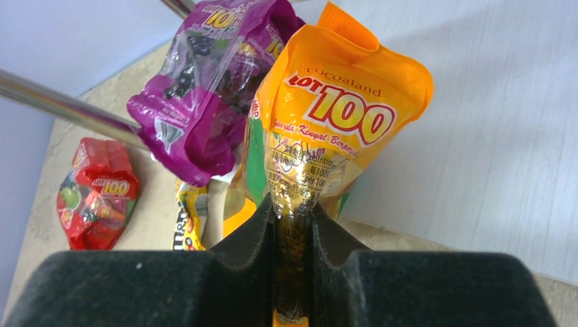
distance from camera to the orange bag at [341, 110] ... 10.4 cm
Euclidean distance the point at [226, 83] to the orange bag at [341, 110] ... 14.9 cm
depth of the point at [226, 83] ... 22.8 cm
sensor-to-point at [180, 242] distance ... 35.4 cm
the point at [77, 213] or the point at [9, 116] farther away ... The point at [9, 116]
